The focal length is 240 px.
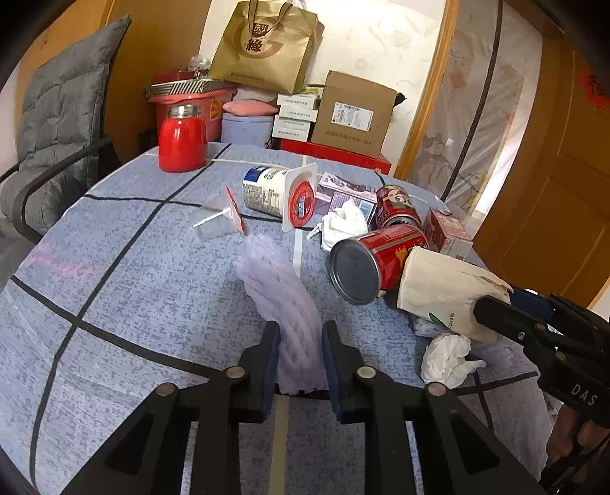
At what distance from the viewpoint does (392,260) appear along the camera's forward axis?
6.18 inches

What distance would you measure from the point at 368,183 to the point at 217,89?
60.3 cm

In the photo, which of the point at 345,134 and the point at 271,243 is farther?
the point at 345,134

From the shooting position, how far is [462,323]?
0.429 feet

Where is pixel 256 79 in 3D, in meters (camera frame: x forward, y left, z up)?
(0.542, 0.142, 0.575)

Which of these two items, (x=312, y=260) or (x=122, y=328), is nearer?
(x=122, y=328)

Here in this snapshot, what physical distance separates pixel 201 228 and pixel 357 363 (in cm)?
18.0

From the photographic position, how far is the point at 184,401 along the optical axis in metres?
0.065

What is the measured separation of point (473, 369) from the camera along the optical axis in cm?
11.7

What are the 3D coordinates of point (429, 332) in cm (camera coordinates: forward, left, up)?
(15.3, -9.5, -5.0)

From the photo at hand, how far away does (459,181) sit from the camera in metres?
1.103

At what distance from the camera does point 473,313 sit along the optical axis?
0.122 metres

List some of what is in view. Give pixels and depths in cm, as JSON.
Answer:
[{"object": "blue tablecloth", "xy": [134, 305], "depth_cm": 13.2}, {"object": "purple foam sleeve", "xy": [282, 289], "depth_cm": 14.1}]

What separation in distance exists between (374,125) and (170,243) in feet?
2.416

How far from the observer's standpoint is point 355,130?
26.22 inches

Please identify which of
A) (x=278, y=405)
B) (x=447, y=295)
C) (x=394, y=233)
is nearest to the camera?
(x=278, y=405)

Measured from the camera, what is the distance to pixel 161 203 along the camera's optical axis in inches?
8.77

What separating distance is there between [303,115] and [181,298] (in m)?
0.700
